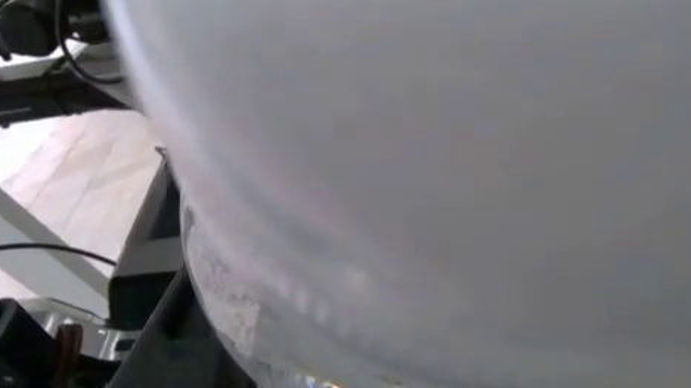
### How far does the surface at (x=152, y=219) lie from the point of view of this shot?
Approximately 28.5 in.

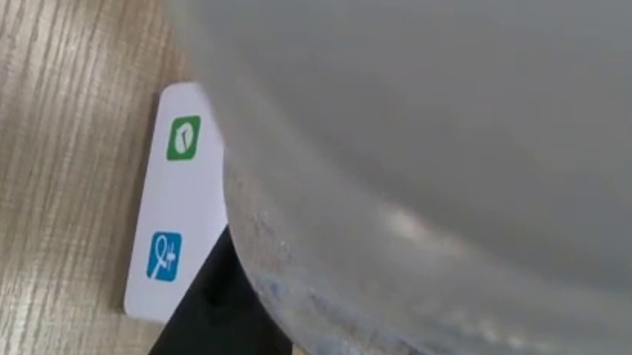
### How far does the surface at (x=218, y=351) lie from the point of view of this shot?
Approximately 3.1 in.

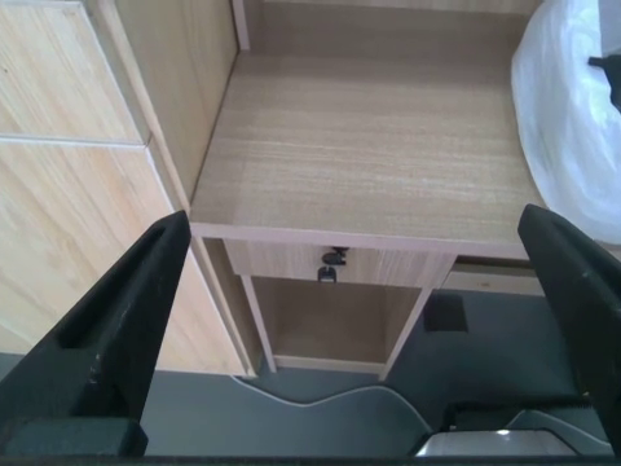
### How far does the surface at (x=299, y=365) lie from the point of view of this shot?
Approximately 39.1 in.

